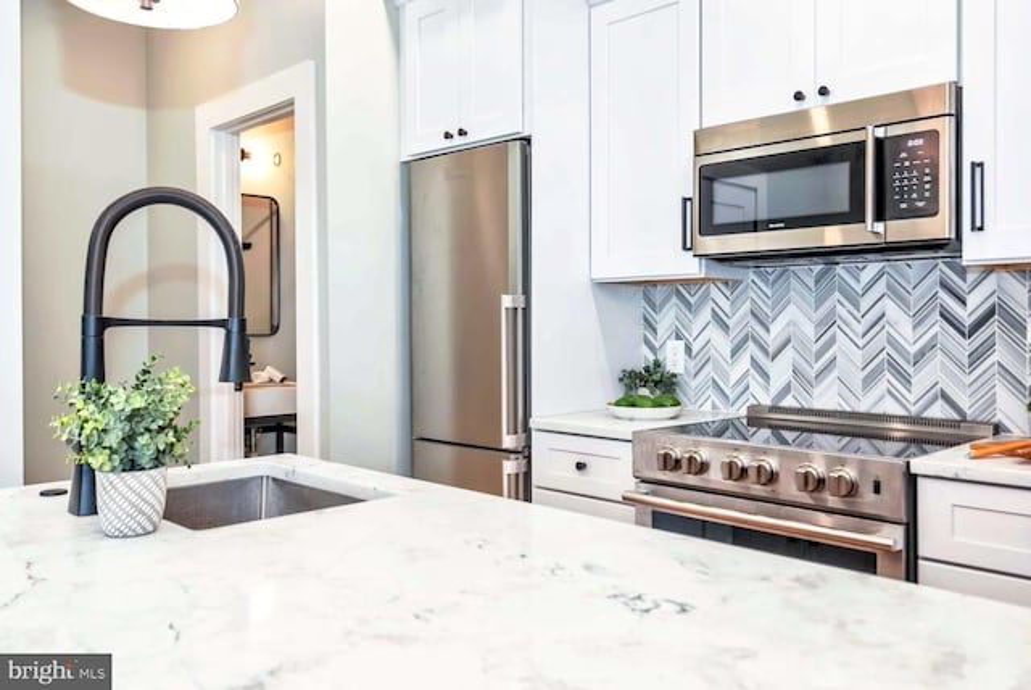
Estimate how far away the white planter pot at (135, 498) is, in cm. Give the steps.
Endpoints: (96, 500), (166, 500)
True size ≈ 10.8 cm
Size in pixels = 166 − 96 = 70 px
Focal length ≈ 850 px
Depth = focal length × true size ÷ size in pixels = 850 × 10.8 ÷ 70 = 131.1 cm
